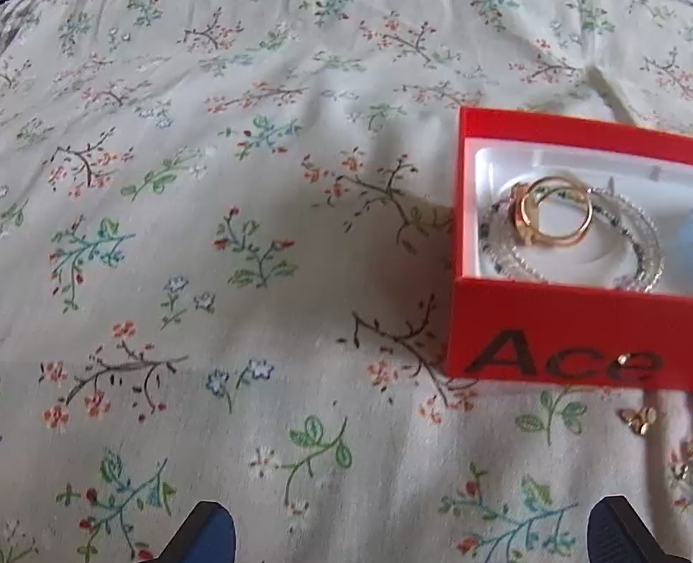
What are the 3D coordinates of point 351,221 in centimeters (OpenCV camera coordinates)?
(0.2, -2.6, 23.4)

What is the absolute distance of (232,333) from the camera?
0.196 metres

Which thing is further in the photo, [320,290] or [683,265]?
[320,290]

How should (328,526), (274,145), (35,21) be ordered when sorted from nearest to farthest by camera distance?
(328,526), (274,145), (35,21)

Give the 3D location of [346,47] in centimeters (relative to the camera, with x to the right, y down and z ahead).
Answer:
(-0.5, -18.4, 38.7)

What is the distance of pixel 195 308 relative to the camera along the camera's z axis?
0.673ft

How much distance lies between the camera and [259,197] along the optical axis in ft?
0.813

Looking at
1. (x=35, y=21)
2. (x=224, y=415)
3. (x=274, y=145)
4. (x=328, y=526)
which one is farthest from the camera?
(x=35, y=21)

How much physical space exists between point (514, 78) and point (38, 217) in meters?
0.323

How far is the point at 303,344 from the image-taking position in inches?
7.55

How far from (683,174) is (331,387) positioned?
0.171 meters

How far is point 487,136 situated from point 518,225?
4.7 cm

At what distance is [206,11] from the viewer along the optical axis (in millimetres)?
419

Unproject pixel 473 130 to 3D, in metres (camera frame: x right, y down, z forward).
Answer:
(0.050, -0.063, 0.207)

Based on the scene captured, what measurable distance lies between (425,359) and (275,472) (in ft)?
0.223

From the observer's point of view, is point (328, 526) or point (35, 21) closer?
point (328, 526)

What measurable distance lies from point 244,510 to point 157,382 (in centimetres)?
5.8

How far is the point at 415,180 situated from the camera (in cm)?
25.0

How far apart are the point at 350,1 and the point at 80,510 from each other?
40.3 centimetres

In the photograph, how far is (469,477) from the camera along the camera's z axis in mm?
161

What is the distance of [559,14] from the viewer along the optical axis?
1.222ft

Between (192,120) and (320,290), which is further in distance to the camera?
(192,120)

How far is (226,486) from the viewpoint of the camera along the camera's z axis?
15.9 centimetres
